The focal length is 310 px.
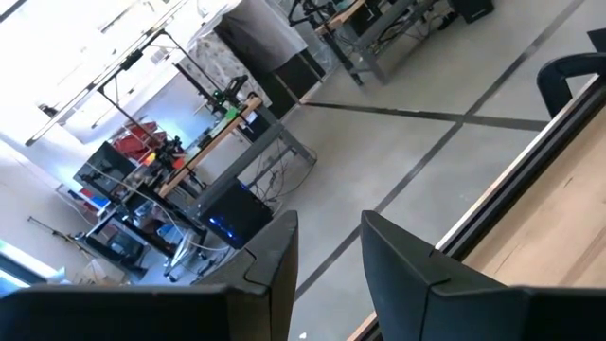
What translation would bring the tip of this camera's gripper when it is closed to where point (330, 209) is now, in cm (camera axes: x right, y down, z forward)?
(18.5, 25.8, 221.1)

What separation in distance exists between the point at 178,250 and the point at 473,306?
3.819 metres

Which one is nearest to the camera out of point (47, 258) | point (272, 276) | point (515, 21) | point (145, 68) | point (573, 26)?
point (272, 276)

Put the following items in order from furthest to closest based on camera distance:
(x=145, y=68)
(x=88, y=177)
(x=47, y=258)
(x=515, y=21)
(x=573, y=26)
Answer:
1. (x=47, y=258)
2. (x=145, y=68)
3. (x=88, y=177)
4. (x=515, y=21)
5. (x=573, y=26)

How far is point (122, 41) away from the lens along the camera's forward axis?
411.2 centimetres

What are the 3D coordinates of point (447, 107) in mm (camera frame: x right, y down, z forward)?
(1042, -480, 2233)

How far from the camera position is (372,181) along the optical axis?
2.214 m

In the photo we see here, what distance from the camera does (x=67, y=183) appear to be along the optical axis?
4419mm

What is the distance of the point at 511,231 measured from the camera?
1.135ft

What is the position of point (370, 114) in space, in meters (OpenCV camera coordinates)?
(0.654, -0.586, 3.053)

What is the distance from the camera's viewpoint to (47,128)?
4.019 meters

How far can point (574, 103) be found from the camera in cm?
38.9

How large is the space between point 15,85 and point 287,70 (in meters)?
3.554

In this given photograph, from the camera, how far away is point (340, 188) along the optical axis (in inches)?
96.28

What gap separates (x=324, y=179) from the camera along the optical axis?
2737mm

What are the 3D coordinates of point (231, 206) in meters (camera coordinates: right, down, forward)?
(-0.666, 0.307, 2.781)

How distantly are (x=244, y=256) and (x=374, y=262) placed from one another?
0.126 feet

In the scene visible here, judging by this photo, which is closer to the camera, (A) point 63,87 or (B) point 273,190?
(B) point 273,190

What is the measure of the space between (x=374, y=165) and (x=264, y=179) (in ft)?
4.861

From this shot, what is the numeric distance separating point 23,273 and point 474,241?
17.852 feet

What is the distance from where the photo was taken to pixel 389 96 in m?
3.032

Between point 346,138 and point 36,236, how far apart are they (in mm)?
4633

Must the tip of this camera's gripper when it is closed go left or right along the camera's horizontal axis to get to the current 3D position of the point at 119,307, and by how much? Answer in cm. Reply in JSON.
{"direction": "left", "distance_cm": 3.1}

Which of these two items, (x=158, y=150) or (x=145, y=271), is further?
(x=145, y=271)

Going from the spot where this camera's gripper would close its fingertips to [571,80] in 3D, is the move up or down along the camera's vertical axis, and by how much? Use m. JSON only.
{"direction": "up", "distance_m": 0.152}

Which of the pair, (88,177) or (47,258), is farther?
(47,258)

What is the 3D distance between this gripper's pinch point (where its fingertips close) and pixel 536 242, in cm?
31.9
